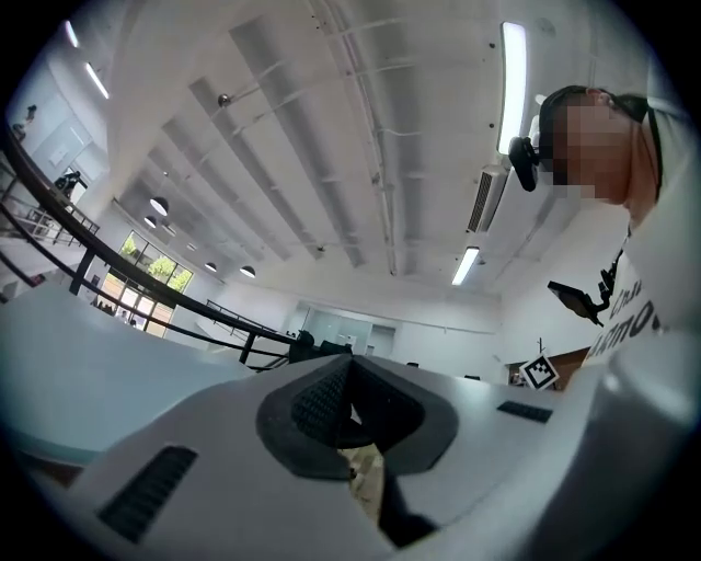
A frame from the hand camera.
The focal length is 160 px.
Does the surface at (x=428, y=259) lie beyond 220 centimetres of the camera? yep
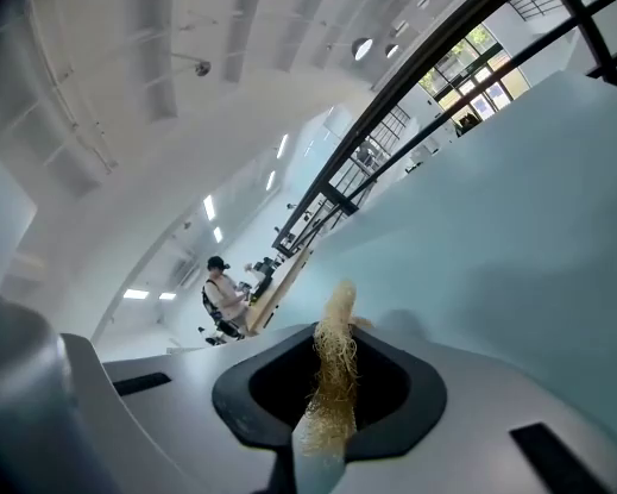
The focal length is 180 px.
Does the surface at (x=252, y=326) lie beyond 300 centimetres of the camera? nope
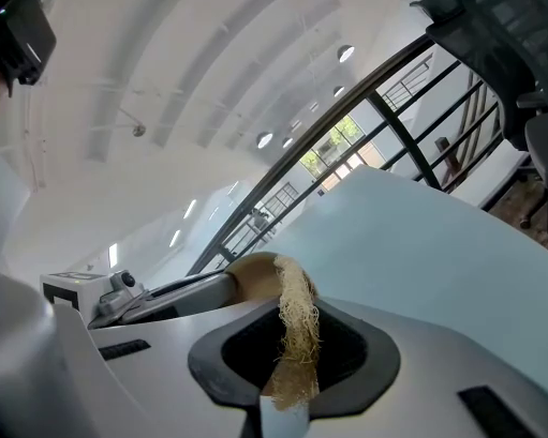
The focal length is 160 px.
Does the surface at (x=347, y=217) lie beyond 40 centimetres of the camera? nope
